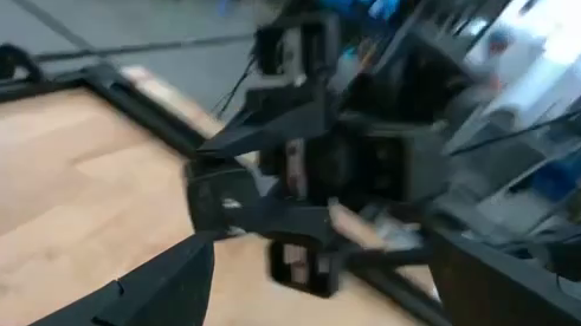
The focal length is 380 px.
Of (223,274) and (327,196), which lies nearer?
(327,196)

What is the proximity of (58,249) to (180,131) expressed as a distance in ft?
0.969

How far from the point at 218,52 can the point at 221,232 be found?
417.7cm

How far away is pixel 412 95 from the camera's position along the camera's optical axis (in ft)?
0.940

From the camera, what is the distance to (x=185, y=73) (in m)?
3.235

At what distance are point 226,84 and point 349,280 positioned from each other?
125.10 inches

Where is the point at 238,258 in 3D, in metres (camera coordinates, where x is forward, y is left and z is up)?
(0.479, 0.066, -0.121)

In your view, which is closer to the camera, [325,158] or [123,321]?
[123,321]

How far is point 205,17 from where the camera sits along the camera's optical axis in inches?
192.90

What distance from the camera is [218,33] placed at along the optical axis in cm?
466.3

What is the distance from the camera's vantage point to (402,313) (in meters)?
0.587

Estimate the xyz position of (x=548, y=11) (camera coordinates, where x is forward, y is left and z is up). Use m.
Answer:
(4.113, -2.726, 1.606)

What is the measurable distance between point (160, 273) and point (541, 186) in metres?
5.505

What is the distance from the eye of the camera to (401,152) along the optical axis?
9.19 inches

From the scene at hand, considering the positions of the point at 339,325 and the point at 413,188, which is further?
the point at 339,325

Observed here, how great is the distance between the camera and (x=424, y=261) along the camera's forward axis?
0.562 metres

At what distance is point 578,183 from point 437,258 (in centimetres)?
555.1

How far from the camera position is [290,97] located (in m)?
0.231

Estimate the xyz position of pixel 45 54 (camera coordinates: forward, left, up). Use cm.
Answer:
(230.4, 148.5, 65.6)

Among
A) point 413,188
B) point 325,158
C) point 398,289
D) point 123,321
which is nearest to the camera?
point 123,321

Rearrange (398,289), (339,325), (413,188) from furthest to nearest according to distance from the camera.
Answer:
(398,289) > (339,325) > (413,188)

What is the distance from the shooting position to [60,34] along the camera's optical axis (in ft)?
8.518

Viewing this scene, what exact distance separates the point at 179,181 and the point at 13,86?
0.766 feet
